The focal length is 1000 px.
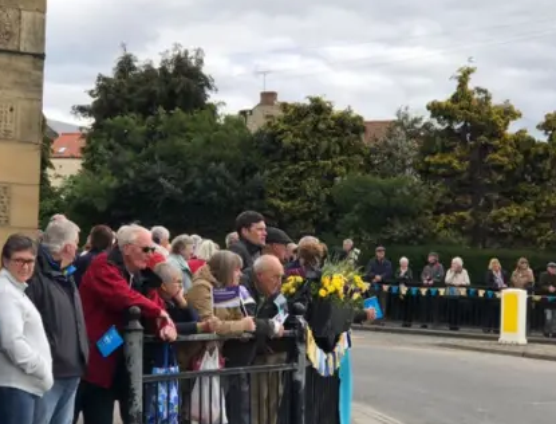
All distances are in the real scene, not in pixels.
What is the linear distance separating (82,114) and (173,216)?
2016cm

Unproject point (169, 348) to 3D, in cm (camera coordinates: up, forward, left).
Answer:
(-97, 714, 78)

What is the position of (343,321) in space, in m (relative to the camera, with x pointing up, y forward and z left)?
(-1.01, 9.19, -0.60)

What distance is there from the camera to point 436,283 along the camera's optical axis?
23.5 m

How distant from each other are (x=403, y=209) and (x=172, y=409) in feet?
77.7

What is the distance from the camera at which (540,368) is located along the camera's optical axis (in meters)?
17.1

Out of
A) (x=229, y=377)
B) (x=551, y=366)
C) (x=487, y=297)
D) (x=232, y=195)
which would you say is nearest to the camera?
(x=229, y=377)

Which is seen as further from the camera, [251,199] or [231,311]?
[251,199]

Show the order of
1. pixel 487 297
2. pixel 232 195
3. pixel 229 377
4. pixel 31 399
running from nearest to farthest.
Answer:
pixel 31 399, pixel 229 377, pixel 487 297, pixel 232 195

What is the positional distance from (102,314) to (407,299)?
17595 millimetres

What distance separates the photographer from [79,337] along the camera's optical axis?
6.45 meters

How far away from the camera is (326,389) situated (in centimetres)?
924

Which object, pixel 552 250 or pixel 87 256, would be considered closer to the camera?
pixel 87 256

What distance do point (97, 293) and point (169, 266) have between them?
550 millimetres

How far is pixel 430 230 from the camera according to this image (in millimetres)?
30326

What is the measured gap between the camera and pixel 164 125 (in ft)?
129

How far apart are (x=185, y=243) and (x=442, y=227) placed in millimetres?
21156

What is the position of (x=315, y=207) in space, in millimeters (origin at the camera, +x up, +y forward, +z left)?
(155, 33437, -1253)

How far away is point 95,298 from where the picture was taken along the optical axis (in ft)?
22.5

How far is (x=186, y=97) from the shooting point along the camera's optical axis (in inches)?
1999

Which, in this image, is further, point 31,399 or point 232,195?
point 232,195

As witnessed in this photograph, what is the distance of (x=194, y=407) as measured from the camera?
723 cm

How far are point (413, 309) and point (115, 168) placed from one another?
56.9 ft
